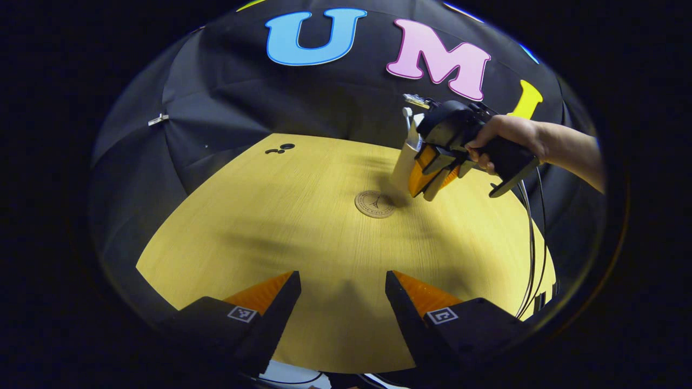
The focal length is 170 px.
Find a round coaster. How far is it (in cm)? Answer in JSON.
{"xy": [375, 203], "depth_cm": 36.4}
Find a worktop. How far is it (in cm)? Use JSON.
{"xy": [281, 216], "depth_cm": 30.3}
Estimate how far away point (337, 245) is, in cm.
27.1
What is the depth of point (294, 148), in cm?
52.8
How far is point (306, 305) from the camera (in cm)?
18.3
